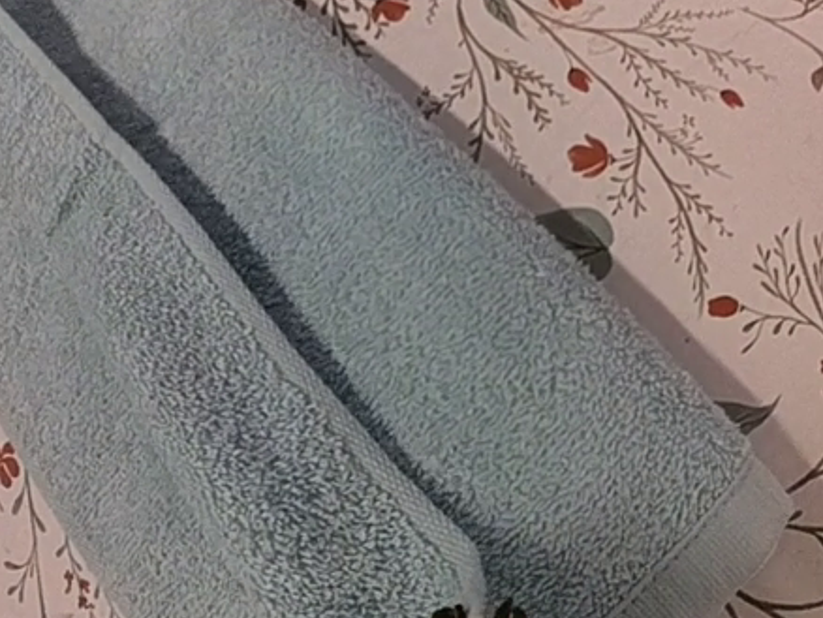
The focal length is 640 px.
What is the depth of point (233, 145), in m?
0.160
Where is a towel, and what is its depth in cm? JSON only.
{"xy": [613, 508], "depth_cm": 11.6}
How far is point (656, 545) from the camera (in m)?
0.113
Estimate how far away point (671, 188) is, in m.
0.162
